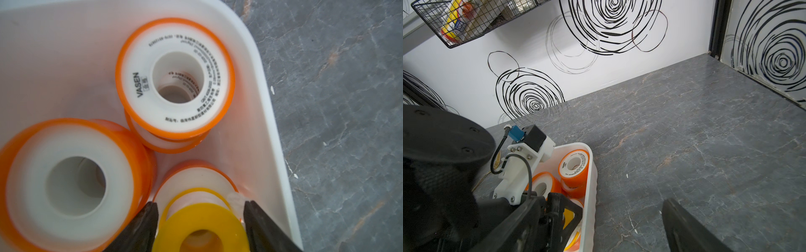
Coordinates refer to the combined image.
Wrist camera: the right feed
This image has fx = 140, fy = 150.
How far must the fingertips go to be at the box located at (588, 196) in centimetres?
13 centimeters in a straight line.
